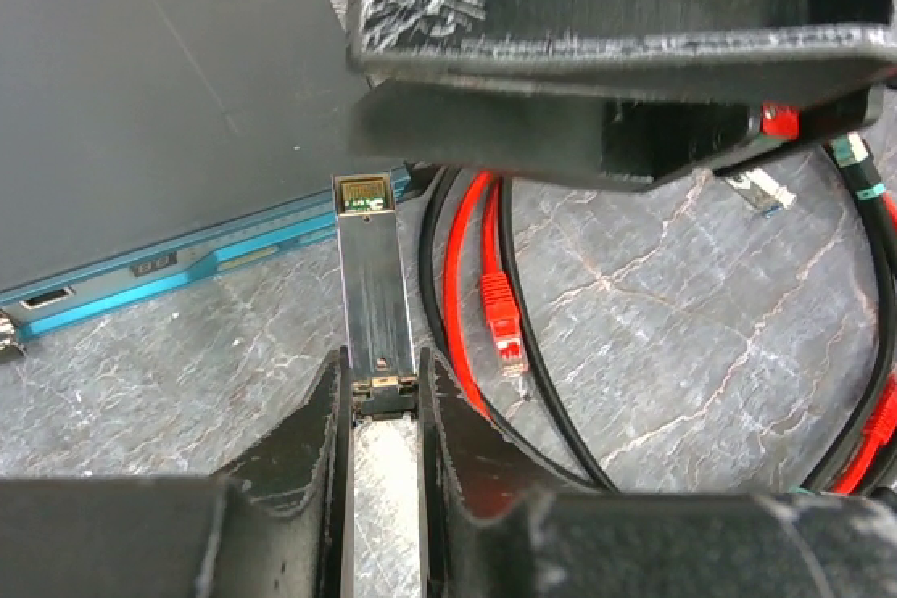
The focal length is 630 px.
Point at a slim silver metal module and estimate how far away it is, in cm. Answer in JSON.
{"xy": [366, 279], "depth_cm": 13.2}
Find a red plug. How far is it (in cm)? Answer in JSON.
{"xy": [504, 323], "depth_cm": 25.9}
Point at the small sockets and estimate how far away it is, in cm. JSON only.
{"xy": [44, 295], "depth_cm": 21.4}
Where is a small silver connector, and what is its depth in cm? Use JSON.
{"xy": [760, 191], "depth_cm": 32.0}
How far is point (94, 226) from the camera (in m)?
0.206
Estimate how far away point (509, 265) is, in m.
0.272
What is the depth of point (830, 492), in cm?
28.4
